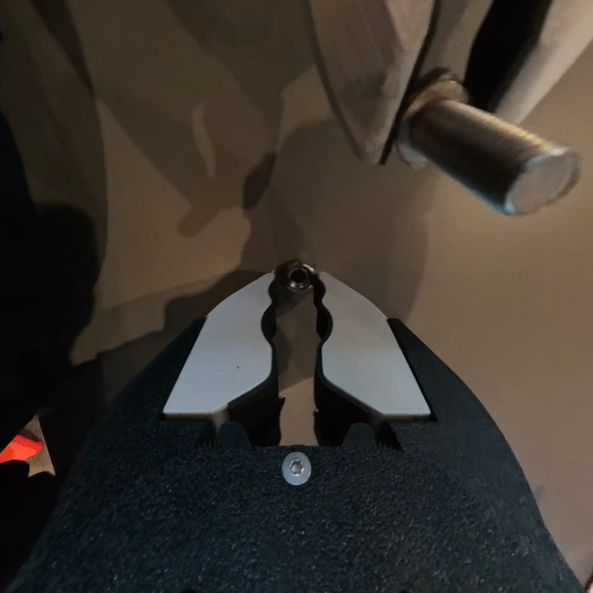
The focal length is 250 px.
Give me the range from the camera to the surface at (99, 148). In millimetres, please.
Looks like 124mm.

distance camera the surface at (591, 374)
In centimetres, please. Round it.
18cm.

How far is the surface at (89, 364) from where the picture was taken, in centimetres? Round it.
That's 16cm.

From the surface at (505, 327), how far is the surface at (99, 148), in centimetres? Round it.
~26cm

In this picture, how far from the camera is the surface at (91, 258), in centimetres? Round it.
About 14cm from the camera.

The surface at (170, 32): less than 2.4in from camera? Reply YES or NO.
NO

